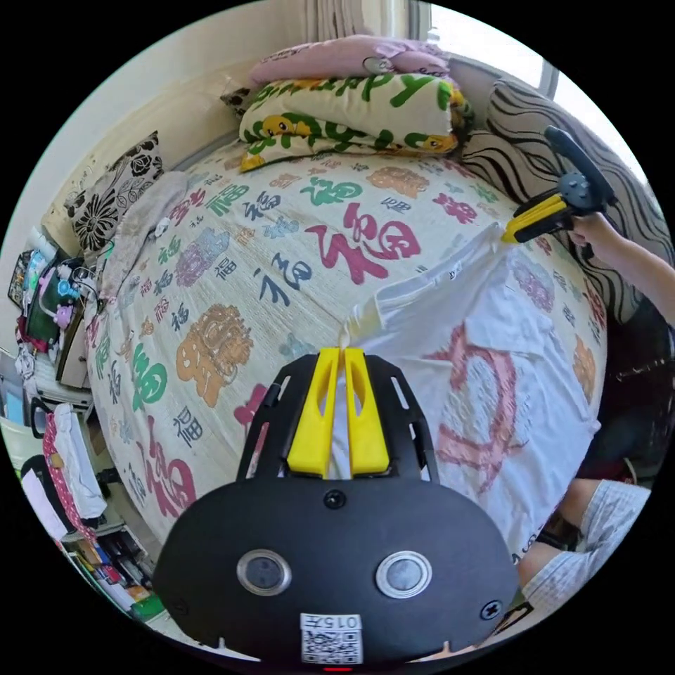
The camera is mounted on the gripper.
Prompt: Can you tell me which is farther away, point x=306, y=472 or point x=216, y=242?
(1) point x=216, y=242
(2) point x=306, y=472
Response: 1

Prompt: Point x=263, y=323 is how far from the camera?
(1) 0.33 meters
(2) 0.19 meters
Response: 1

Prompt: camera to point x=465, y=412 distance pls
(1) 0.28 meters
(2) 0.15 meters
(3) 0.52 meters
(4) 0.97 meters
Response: 1

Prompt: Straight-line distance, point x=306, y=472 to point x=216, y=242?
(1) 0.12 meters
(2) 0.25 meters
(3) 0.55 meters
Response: 3

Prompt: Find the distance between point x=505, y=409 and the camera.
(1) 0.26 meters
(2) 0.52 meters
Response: 1

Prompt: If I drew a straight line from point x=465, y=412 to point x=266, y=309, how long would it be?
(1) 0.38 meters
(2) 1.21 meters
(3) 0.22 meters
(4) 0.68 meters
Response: 1

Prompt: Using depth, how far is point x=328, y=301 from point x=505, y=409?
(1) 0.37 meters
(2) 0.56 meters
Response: 1

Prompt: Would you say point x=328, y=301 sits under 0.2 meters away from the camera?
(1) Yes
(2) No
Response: 2

